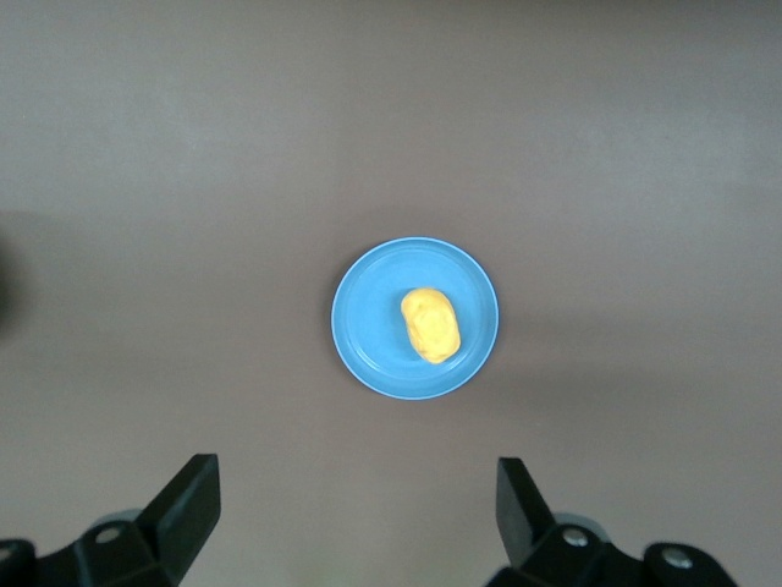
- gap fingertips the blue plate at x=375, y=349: 418 mm
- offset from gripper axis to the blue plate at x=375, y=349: 8 mm left, then 54 mm down
